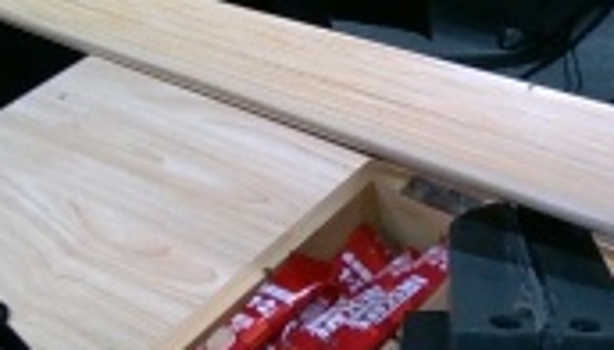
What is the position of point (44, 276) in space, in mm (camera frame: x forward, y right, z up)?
(482, -150, -61)

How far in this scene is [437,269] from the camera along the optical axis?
314mm

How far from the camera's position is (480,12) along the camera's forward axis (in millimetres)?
1763

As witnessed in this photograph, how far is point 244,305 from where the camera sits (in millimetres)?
320

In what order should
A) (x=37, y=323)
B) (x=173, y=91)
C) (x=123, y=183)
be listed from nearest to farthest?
(x=37, y=323), (x=123, y=183), (x=173, y=91)

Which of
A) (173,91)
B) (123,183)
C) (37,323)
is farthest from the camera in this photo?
(173,91)

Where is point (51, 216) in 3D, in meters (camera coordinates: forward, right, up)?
(0.529, -0.159, -0.028)

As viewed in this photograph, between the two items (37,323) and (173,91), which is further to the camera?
(173,91)

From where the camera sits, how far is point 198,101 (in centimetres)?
59.9

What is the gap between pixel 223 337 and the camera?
29.9 cm

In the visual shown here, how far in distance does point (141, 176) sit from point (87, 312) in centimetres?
11.7

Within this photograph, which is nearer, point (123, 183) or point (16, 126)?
point (123, 183)

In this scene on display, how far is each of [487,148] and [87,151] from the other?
0.520 m

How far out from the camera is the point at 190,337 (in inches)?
12.14

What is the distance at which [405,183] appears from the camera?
349mm

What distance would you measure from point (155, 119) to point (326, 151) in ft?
0.481

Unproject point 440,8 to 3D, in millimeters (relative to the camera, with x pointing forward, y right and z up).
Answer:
(1849, 319, 392)

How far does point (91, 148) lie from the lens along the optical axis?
0.582 metres

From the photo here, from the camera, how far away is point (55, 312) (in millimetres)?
456

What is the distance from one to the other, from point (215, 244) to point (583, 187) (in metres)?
0.398

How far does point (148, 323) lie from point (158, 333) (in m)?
0.012

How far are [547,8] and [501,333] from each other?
1.700m
